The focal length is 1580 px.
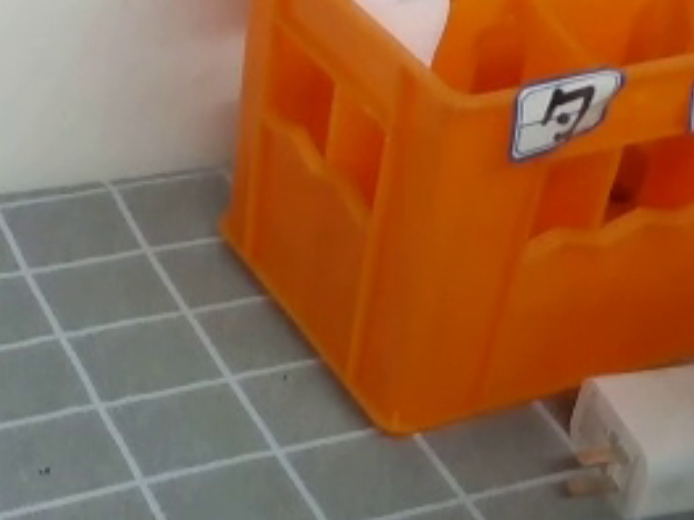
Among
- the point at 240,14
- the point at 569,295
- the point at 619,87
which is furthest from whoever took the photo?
the point at 240,14

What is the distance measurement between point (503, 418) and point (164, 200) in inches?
6.64

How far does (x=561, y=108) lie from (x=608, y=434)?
119mm

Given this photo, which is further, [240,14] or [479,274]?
[240,14]

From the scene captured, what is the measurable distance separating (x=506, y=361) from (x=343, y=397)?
0.06 m

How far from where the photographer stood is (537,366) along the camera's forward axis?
544 mm

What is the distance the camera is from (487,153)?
46.7cm

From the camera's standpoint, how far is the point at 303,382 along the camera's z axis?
0.55 meters

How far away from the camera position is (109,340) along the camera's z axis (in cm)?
55.7

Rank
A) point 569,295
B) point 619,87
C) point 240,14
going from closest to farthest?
point 619,87
point 569,295
point 240,14

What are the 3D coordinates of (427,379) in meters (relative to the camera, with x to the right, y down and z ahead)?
(0.026, 0.039, 0.521)

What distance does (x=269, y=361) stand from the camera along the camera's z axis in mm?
560

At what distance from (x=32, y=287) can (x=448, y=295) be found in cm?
16.4

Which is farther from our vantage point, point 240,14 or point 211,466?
point 240,14

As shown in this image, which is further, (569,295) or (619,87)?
(569,295)

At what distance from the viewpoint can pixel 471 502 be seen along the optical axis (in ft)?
1.69

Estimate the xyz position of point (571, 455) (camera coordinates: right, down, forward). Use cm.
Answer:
(7.5, 6.6, 54.0)

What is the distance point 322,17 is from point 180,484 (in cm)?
15.5

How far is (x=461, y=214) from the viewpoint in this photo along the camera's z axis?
18.88 inches

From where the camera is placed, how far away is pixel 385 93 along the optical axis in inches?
19.01

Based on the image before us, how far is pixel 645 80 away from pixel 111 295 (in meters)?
0.21

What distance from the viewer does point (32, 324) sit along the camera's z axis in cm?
55.8

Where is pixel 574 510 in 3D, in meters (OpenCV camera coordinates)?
(0.073, 0.081, 0.519)
